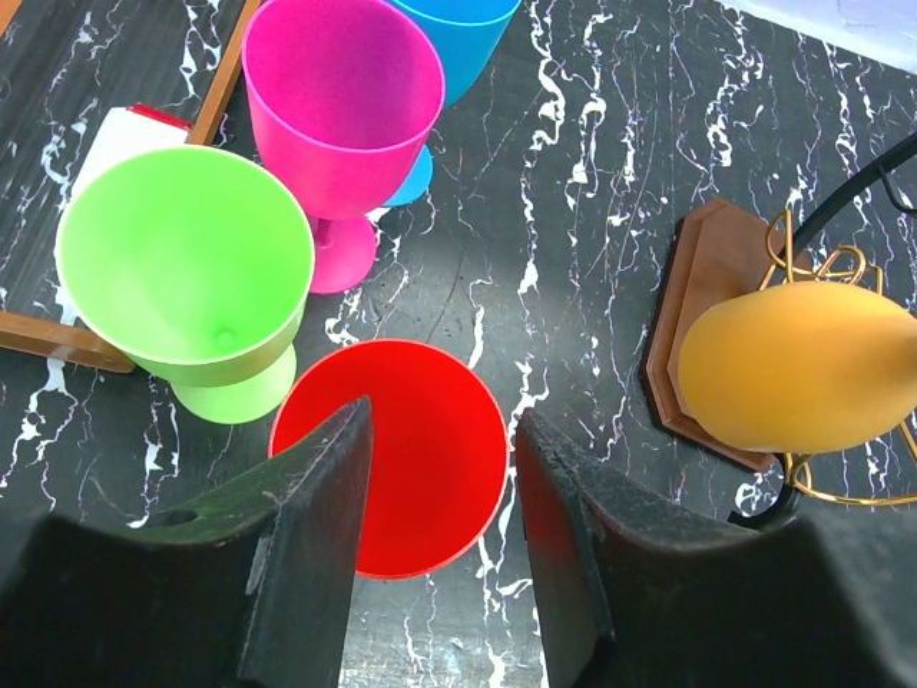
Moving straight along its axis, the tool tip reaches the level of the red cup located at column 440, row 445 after four centimetres.
